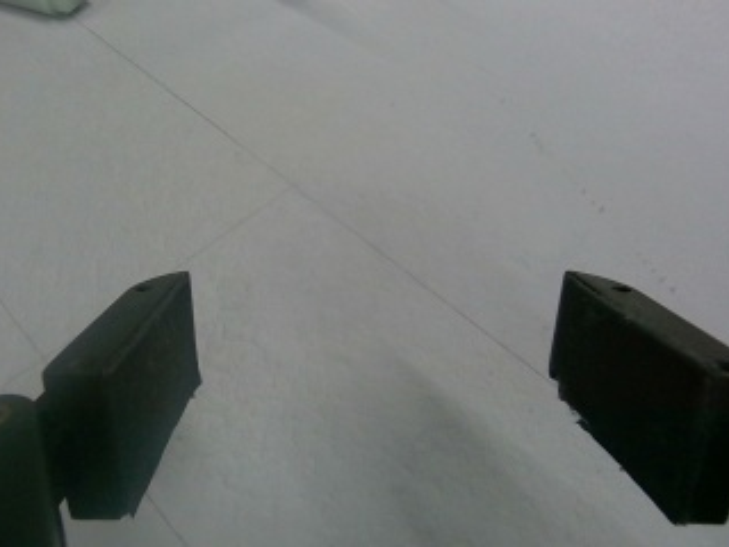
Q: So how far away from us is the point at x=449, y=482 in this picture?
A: I'd say 12.4 cm.
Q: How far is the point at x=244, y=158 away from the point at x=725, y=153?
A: My estimate is 19.1 cm.
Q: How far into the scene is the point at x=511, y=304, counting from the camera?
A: Its depth is about 15.5 cm.
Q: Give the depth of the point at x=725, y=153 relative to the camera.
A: About 20.8 cm from the camera.
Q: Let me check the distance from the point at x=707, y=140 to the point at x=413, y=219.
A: Just about 13.5 cm.
